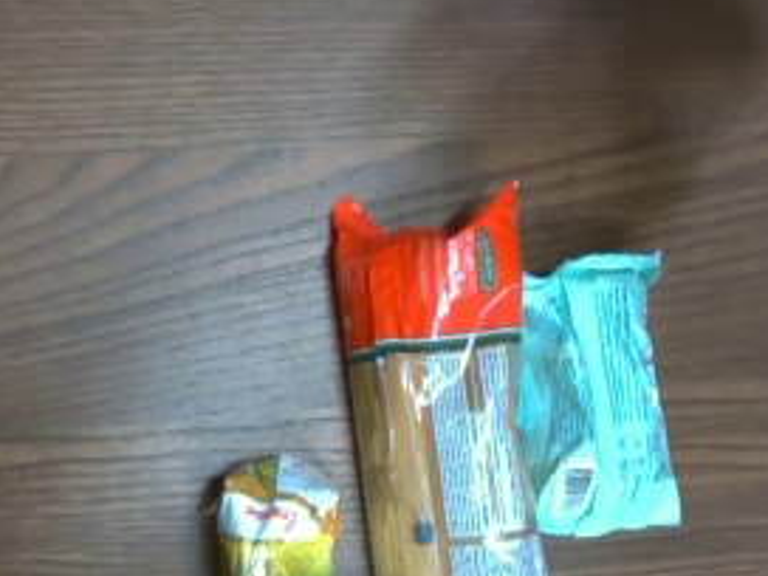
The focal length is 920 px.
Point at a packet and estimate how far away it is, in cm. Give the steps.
Location: (427, 280)
Opposite edges: (372, 566), (541, 546)
Size in the image = sqrt((541 - 372)**2 + (566 - 546)**2) = 170 px
True size ~ 6.9 cm
Distance = focal length * true size / size in the image = 920 * 6.9 / 170 = 37.3 cm
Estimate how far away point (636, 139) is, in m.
0.437
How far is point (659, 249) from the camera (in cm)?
43.8
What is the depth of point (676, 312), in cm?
43.7
